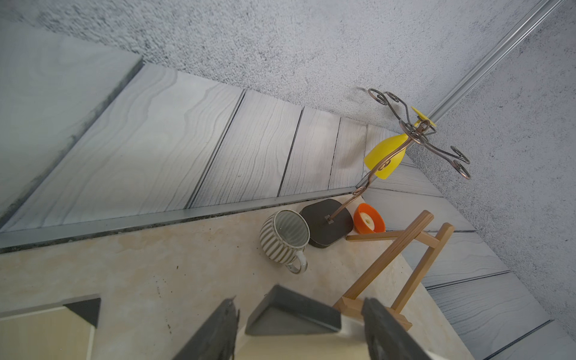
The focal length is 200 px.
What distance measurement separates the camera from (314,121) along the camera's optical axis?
42.3cm

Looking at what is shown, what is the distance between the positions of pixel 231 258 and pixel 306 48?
1.173 feet

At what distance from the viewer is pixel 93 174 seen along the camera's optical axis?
0.829ft

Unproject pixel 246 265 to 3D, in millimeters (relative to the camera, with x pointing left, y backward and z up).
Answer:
(94, -392, -137)

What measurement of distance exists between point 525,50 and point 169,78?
828 mm

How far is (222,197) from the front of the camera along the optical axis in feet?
1.428

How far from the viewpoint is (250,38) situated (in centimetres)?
24.9

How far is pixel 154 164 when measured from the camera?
0.960ft

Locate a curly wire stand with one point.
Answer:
(418,130)

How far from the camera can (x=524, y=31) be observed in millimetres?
506

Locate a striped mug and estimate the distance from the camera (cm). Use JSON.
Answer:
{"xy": [282, 240], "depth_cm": 38.1}

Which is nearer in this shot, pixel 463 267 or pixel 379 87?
pixel 379 87

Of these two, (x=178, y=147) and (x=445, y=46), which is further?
(x=445, y=46)

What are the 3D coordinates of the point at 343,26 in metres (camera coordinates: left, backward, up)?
(-0.071, -0.295, 0.225)

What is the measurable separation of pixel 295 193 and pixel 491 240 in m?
0.609

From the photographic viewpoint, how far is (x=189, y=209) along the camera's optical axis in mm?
398

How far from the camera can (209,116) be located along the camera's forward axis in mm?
293

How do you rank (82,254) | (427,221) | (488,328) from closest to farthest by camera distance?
(82,254) < (427,221) < (488,328)

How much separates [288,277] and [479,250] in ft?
2.033
